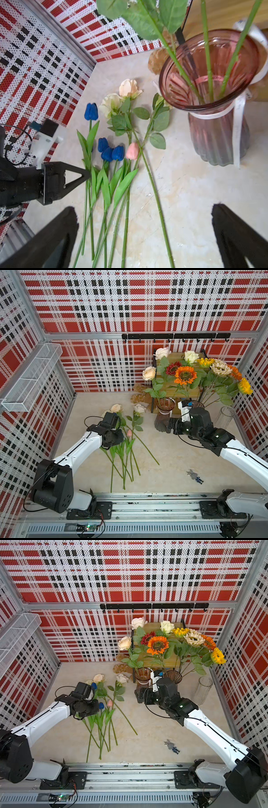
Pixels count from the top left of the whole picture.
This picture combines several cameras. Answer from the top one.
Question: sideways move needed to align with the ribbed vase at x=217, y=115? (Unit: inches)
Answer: right 3in

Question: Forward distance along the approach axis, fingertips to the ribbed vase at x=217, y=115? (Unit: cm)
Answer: about 11cm

